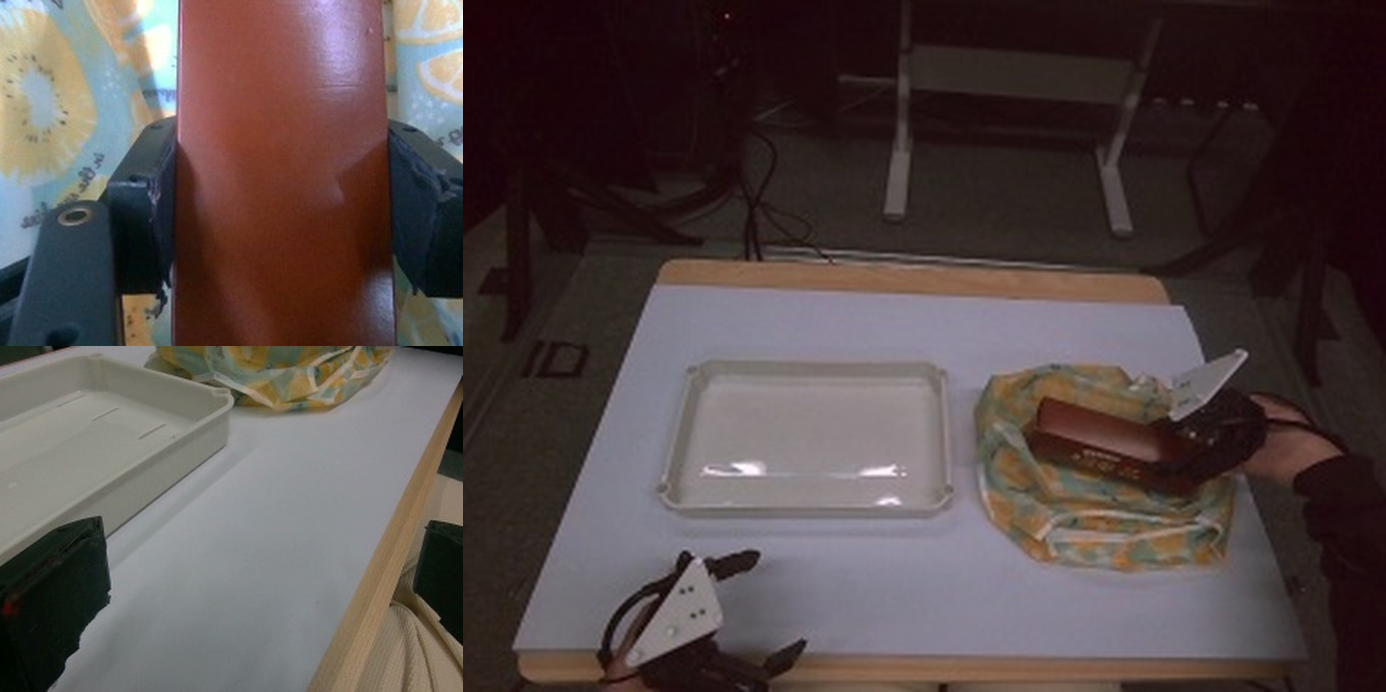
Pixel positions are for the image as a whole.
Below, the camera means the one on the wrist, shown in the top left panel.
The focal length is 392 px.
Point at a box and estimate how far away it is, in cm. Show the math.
Location: (282, 137)
Endpoints: (179, 130), (386, 130)
Size in pixels = 386 - 179 = 207 px
Real size ≈ 4.5 cm
Depth = focal length * real size / size in pixels = 392 * 4.5 / 207 = 8.5 cm
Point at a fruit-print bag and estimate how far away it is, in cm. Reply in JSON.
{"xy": [11, 94], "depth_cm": 9.9}
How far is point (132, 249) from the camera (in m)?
0.071
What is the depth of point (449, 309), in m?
0.096
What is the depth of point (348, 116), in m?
0.085
